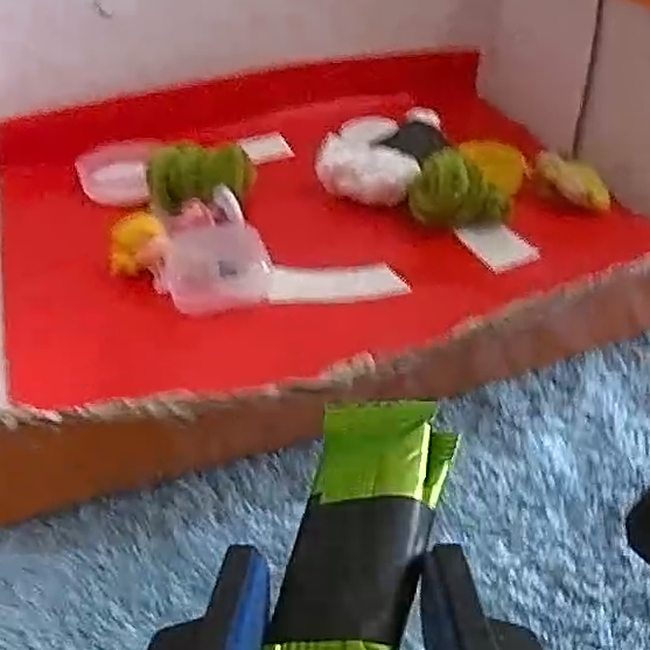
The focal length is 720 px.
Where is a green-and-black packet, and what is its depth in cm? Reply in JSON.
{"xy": [358, 545], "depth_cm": 12.0}
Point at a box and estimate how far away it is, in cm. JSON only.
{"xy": [225, 416], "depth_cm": 15.7}
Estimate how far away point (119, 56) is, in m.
0.291
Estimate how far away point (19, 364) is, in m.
0.212
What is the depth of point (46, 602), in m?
0.161
